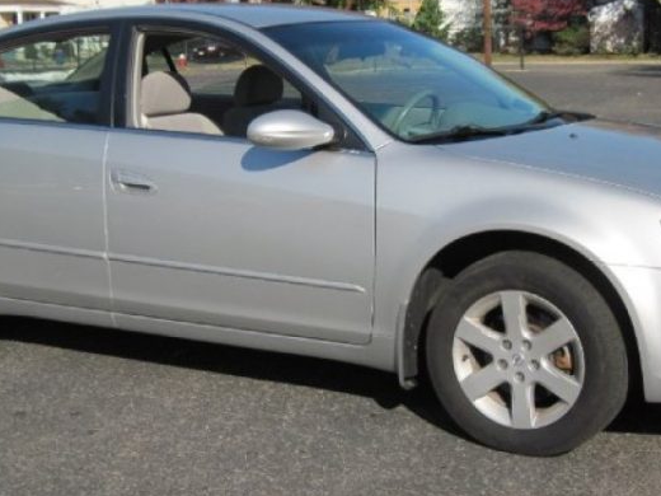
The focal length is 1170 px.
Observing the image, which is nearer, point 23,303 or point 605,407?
point 605,407

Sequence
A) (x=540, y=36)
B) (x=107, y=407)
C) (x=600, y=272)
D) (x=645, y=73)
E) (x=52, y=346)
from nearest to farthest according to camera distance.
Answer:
1. (x=600, y=272)
2. (x=107, y=407)
3. (x=52, y=346)
4. (x=645, y=73)
5. (x=540, y=36)

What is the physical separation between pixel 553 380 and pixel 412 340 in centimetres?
55

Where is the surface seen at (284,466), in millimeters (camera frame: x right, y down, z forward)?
(-162, 761, 4136)

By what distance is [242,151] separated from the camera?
15.3 feet

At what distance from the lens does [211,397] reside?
4889mm

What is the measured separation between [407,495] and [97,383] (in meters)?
1.78

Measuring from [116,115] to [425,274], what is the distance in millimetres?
1621

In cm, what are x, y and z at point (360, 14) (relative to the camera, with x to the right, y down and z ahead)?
(15, -119, 591)

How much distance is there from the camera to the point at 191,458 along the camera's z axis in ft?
13.8

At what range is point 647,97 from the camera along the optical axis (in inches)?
908

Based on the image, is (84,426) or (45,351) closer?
(84,426)

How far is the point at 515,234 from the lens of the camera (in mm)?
4121

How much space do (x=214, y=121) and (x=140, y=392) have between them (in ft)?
3.99

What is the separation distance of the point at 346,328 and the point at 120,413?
3.29 feet

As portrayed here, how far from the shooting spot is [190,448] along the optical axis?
4316mm

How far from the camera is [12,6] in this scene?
66.4 metres

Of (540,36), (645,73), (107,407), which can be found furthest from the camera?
(540,36)

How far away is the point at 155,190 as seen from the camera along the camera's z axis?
15.7 ft

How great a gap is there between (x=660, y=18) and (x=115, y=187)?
49703 mm

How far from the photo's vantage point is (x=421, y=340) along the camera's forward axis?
442cm

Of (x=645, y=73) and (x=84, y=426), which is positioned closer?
(x=84, y=426)

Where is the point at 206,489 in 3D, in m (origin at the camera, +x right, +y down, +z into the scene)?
(-0.41, 0.80, 3.96)
